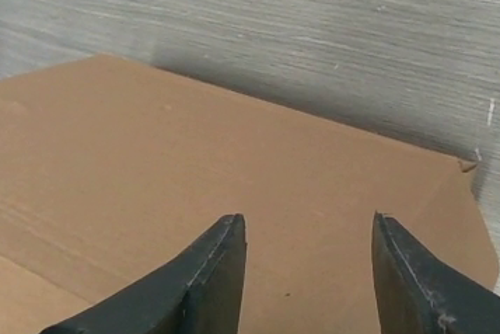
Distance of the box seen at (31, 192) from the gripper fingertips? (in centimetres) About 11.5cm
